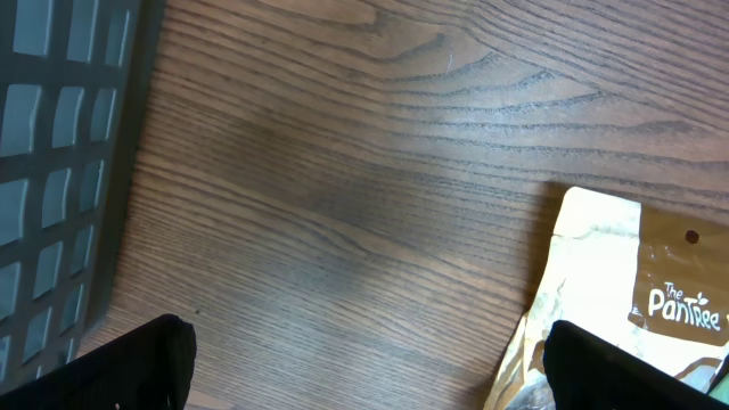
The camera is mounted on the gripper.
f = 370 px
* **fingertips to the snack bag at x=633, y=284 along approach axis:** 10.3cm.
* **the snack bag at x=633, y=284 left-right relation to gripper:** Right.
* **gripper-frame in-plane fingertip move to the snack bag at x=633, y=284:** Right: 15.9cm, down: 6.4cm.
